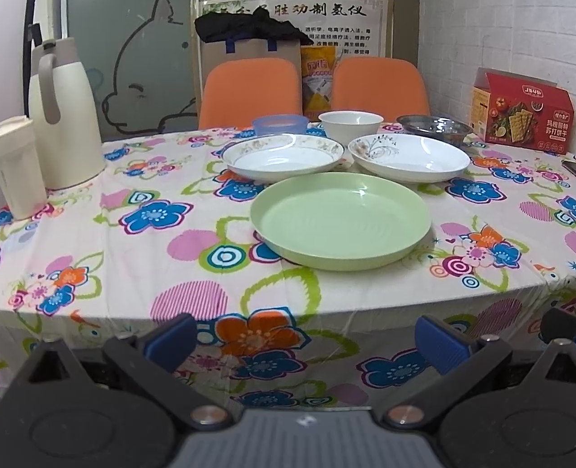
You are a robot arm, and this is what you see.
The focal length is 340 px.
1. At what distance from the camera does the surface at 508,208 appear?
about 14.2 inches
2. Of the surface at 367,53 and the surface at 481,289, which is a longer way from the camera?
the surface at 367,53
3. camera to the surface at 192,38 distance pls
about 55.7 inches
4. What's the range from the camera to the surface at 504,111?
about 22.4 inches
5. What is the depth separation between the surface at 25,215 and the surface at 161,38, the farther of the two?
about 39.8 inches
6. Could you work out the distance between the surface at 481,289 and the surface at 508,208?
about 7.3 inches
